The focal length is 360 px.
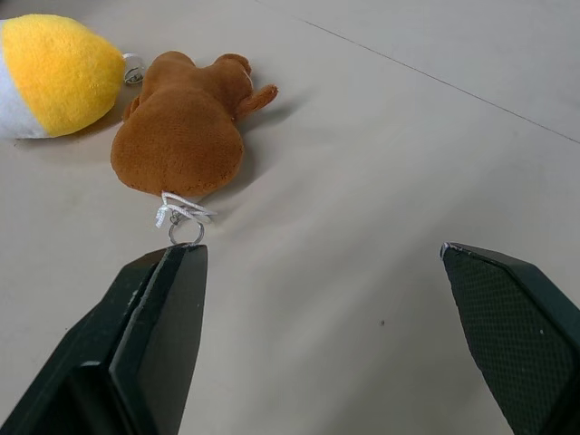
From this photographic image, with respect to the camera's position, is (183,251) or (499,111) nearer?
(183,251)

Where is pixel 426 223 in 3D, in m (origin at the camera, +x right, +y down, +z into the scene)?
(0.068, 0.003, 0.173)

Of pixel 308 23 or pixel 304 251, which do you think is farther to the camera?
pixel 308 23

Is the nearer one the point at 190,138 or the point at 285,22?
the point at 190,138

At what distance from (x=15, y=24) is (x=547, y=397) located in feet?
0.847

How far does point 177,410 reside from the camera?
71 mm

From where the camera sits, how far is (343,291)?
0.159m

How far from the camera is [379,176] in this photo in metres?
0.189

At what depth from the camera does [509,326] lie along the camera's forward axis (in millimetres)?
73

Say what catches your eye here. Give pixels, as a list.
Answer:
- small metal ring (185, 233)

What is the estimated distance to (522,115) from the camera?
20.3cm

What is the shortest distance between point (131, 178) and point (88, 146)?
6.4 centimetres

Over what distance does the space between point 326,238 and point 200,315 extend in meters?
0.094

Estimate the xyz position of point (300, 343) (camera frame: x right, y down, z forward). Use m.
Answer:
(0.006, 0.052, 0.146)

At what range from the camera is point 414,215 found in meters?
0.176

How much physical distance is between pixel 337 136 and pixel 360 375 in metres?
0.126

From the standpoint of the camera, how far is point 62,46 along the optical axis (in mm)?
188

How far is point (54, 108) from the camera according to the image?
0.195 meters
